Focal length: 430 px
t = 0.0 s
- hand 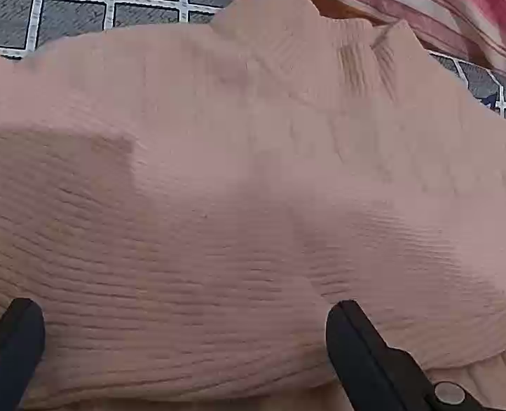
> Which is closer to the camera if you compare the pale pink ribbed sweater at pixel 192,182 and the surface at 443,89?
pale pink ribbed sweater at pixel 192,182
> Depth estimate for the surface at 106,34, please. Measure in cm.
20.0
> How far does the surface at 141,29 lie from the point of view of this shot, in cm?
20.8
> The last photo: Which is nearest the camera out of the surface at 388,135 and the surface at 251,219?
surface at 251,219
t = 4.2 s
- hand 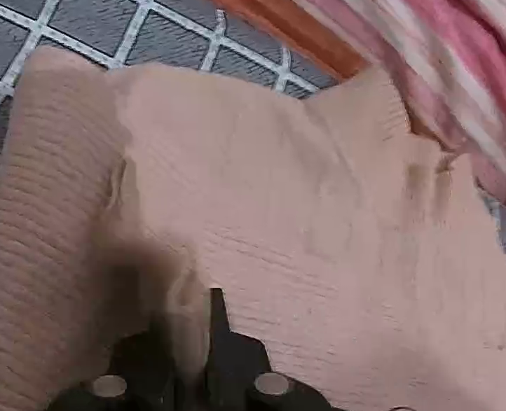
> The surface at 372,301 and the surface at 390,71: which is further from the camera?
surface at 390,71
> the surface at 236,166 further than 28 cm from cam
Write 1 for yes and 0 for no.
0
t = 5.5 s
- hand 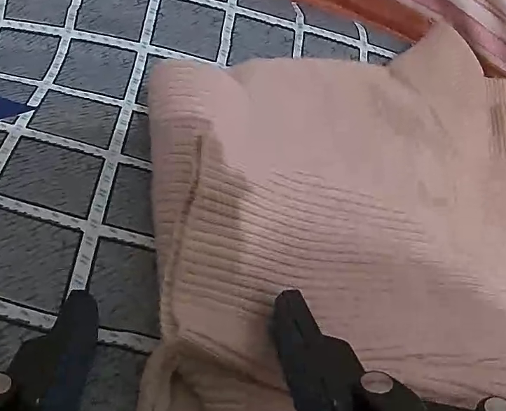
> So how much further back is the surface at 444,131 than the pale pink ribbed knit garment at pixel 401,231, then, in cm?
8.0
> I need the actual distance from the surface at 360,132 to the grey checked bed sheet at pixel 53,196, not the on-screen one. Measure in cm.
14.3
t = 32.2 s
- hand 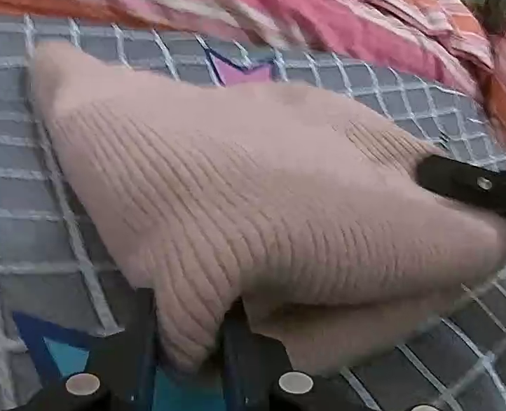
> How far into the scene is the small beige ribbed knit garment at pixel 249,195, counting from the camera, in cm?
13.3
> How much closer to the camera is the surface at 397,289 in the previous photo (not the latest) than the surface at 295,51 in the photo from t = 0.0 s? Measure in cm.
9.2
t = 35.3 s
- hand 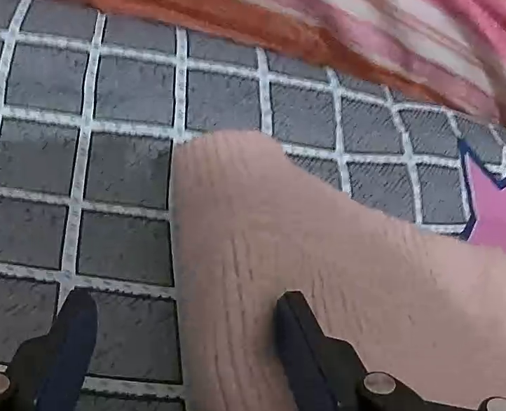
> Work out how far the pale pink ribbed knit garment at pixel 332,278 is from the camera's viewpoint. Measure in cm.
14.1
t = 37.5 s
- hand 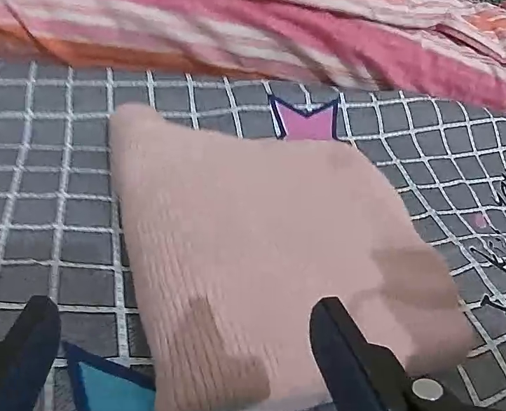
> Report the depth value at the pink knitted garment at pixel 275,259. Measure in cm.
24.7
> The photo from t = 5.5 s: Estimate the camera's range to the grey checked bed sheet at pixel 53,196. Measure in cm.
14.4
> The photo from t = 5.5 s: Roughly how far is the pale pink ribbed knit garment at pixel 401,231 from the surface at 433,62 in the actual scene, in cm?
13.3
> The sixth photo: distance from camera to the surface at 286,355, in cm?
19.8
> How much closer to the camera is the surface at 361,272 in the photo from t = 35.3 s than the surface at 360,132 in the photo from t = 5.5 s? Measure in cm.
5.7
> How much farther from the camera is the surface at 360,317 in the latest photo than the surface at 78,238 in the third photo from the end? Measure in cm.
3.6
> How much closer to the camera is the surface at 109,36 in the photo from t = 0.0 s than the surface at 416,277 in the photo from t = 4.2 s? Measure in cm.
3.2
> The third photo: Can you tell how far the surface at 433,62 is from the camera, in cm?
23.1
